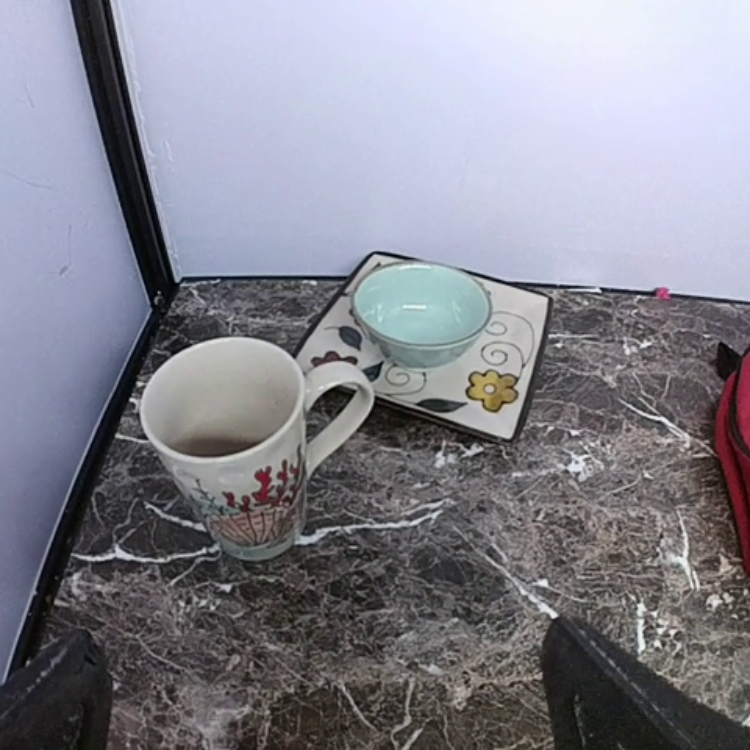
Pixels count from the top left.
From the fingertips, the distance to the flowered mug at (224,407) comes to 26.7cm.
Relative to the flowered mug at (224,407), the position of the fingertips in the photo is lower.
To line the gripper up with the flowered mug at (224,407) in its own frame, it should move 6.4cm to the left and 7.3cm down.
